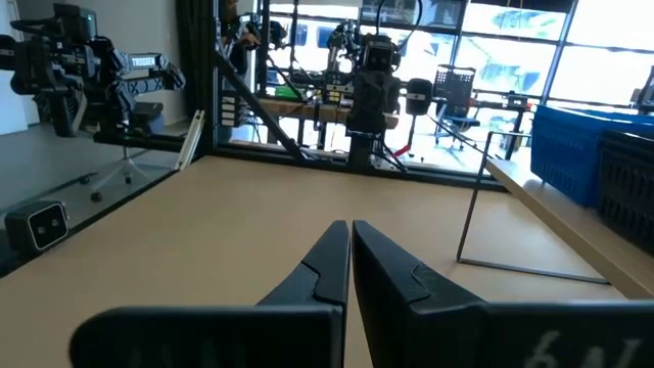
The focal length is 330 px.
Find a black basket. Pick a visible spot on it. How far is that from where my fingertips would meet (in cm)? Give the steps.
Where the fingertips would meet: pixel (358, 241), depth ≈ 10.9 cm
Black basket: pixel (625, 203), depth ≈ 22.1 cm
Forward = object depth - fingertip depth = 22.1 - 10.9 = 11.2 cm
Right of the fingertips ≈ 19.0 cm
Down from the fingertips ≈ -0.6 cm
Total distance = sqrt(forward^2 + right^2 + down^2) = sqrt(11.2^2 + 19.0^2 + (-0.6)^2) = 22.1 cm
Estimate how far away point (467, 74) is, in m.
2.982
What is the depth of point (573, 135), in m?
0.277
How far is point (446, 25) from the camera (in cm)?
345.7
